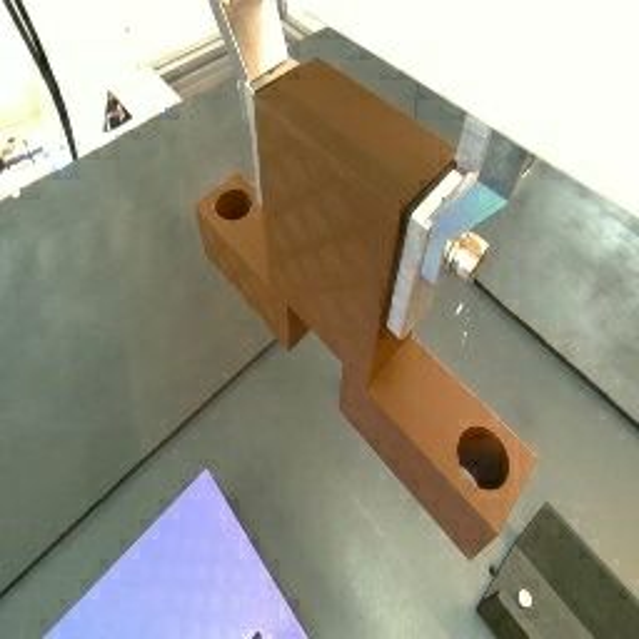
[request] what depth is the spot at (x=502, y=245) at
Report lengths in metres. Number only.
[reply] 0.47
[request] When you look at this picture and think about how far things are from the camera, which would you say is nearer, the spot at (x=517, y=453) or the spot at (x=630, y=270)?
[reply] spot at (x=517, y=453)
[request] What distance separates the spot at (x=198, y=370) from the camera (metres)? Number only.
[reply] 0.40
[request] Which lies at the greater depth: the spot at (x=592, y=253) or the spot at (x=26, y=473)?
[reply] spot at (x=592, y=253)
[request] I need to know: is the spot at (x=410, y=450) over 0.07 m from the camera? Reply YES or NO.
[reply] YES
